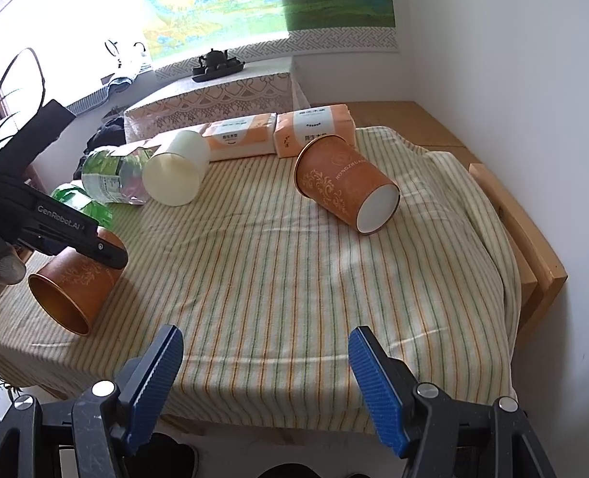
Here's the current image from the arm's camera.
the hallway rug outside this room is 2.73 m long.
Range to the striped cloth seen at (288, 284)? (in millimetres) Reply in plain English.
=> The estimated depth of the striped cloth seen at (288, 284) from the camera is 241 mm.
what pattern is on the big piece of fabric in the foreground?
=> it has thin stripes running along it.
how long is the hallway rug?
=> the hallway rug is 2.73 m long.
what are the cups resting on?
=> they're on a table covered with a cloth.
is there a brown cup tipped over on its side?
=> yes, there's a brown cup lying on its side.
